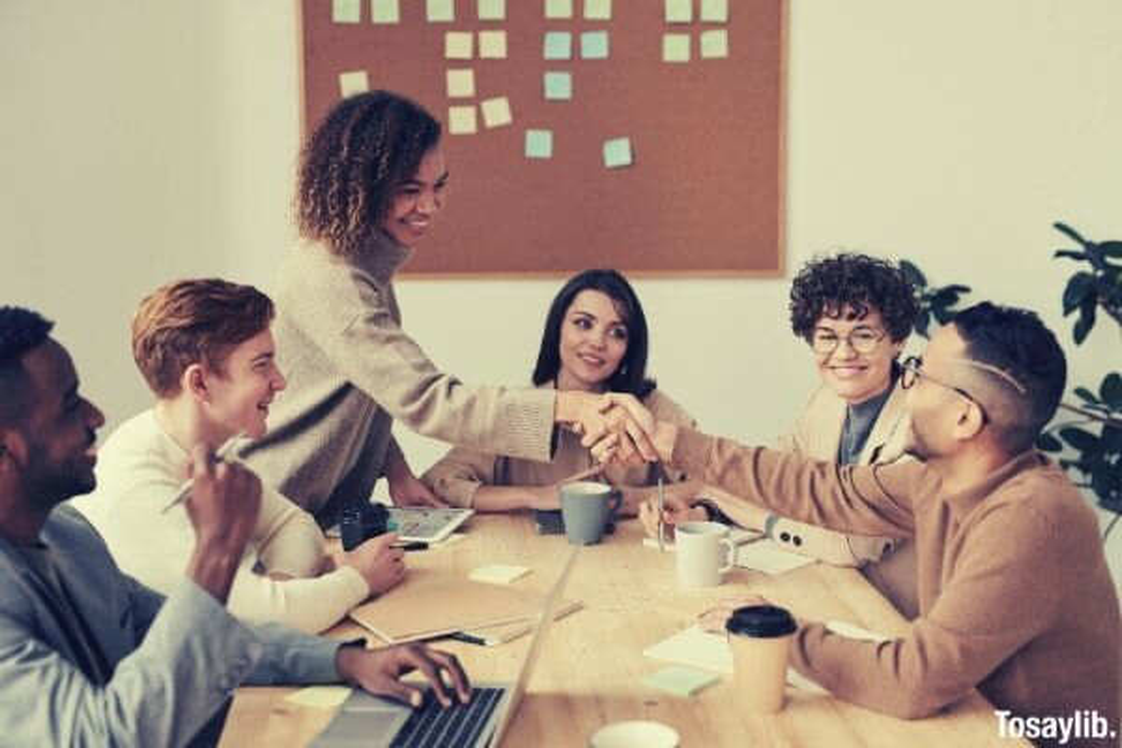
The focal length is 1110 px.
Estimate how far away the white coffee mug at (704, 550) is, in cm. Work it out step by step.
Edge pixels: (704, 521), (704, 587)
Real span ≈ 10.8 cm
Span in pixels = 587 - 521 = 66 px
Depth = focal length × real span / span in pixels = 1110 × 10.8 / 66 = 181.6 cm
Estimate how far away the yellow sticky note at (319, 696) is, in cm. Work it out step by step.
Edge pixels: (287, 696), (348, 696)
Real span ≈ 7.6 cm
Span in pixels = 348 - 287 = 61 px
Depth = focal length × real span / span in pixels = 1110 × 7.6 / 61 = 138.3 cm
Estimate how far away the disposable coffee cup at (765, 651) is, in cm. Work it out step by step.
Edge pixels: (772, 604), (754, 708)
Real span ≈ 12.6 cm
Span in pixels = √((772 - 754)² + (708 - 604)²) = 106 px
Depth = focal length × real span / span in pixels = 1110 × 12.6 / 106 = 131.9 cm
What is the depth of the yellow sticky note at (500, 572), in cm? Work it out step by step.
Edge pixels: (471, 571), (526, 575)
Real span ≈ 9.2 cm
Span in pixels = √((526 - 471)² + (575 - 571)²) = 55 px
Depth = focal length × real span / span in pixels = 1110 × 9.2 / 55 = 185.7 cm
